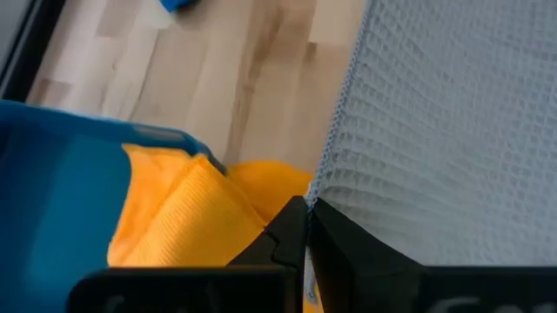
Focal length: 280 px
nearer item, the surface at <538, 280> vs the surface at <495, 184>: The surface at <538, 280>.
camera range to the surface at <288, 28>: 24 centimeters.
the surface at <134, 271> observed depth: 3 centimeters.
